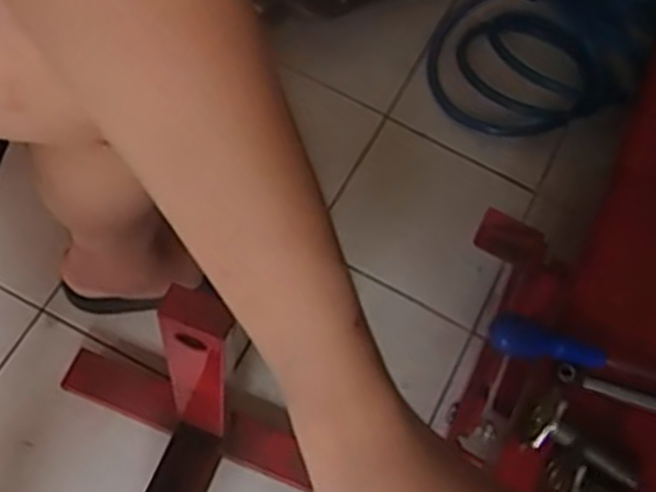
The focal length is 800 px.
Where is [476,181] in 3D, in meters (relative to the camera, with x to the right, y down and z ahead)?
(0.173, -0.075, 0.925)

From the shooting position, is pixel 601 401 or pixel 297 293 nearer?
pixel 297 293

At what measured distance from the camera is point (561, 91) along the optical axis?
2.887 feet

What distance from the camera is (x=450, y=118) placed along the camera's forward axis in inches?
37.09

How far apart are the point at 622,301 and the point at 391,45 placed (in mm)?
419

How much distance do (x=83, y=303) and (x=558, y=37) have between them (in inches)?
24.87

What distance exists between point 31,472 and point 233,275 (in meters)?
0.556

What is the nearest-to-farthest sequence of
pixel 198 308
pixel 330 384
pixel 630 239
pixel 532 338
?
pixel 330 384 < pixel 198 308 < pixel 532 338 < pixel 630 239

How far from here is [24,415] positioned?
763 mm

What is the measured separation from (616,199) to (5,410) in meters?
0.617

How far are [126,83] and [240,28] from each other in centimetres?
4.6

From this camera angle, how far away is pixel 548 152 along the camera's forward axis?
91.2cm

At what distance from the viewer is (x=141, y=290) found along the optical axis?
0.748 m

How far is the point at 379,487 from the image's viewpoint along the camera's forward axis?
0.857ft

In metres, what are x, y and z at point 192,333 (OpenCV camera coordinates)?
(-0.075, 0.048, 0.443)

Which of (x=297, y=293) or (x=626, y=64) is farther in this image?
(x=626, y=64)

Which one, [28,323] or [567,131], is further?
[567,131]

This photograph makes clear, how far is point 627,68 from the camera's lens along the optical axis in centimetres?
92.3

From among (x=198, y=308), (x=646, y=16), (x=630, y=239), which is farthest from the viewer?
(x=646, y=16)

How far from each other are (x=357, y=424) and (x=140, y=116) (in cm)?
13.1

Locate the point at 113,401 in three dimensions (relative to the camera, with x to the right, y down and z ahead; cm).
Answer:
(-19.9, 14.4, 74.2)

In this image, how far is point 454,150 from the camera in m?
0.935

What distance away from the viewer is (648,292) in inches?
27.71
